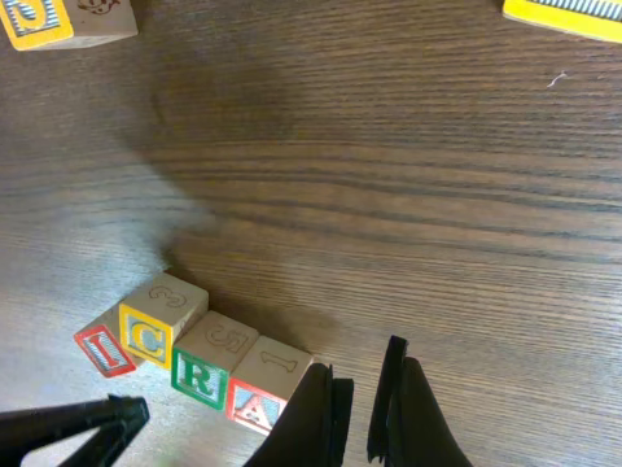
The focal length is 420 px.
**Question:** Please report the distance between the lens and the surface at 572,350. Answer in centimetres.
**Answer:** ~16 centimetres

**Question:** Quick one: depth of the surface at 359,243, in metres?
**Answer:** ~0.17 metres

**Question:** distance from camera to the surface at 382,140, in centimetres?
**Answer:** ~15 centimetres

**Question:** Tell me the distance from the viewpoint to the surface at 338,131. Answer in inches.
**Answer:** ~6 inches

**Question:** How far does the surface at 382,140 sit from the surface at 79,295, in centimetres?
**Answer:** ~21 centimetres

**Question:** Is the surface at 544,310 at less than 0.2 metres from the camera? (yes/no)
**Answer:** yes

